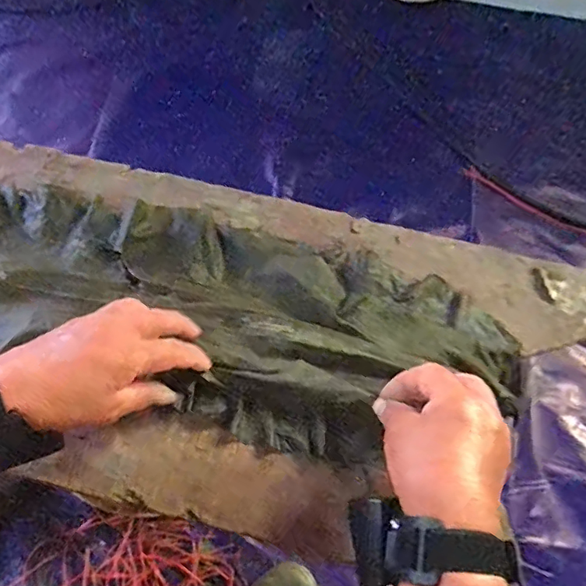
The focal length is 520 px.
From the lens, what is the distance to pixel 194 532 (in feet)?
2.271

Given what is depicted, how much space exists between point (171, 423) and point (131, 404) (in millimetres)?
52

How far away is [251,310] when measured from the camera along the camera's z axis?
0.443 m

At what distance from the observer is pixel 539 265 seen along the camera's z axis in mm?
526

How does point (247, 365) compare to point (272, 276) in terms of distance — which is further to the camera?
point (272, 276)

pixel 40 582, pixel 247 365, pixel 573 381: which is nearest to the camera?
pixel 247 365

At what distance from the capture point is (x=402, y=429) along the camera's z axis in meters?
0.330

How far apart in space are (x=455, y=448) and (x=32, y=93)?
1.069 meters

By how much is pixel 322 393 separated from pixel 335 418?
21 millimetres

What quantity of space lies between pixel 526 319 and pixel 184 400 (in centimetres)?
30.6

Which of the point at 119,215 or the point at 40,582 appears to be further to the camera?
the point at 40,582

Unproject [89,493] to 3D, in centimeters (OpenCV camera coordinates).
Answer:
(-15.2, 15.1, 35.0)

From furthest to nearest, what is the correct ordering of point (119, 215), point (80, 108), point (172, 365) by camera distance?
point (80, 108) → point (119, 215) → point (172, 365)

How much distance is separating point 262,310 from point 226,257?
57mm

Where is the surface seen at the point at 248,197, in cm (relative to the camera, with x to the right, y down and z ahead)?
(-4.5, -8.5, 49.5)

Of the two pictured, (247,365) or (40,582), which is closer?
(247,365)

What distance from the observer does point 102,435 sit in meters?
0.367

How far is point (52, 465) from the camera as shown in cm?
34.5

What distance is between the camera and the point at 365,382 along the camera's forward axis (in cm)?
42.2

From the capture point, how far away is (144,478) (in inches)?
14.26

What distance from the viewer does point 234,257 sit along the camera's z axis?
1.497 feet

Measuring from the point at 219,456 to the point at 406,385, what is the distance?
14.8 cm

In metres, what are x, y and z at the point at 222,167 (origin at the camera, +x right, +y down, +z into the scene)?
(-0.169, -0.274, 1.209)
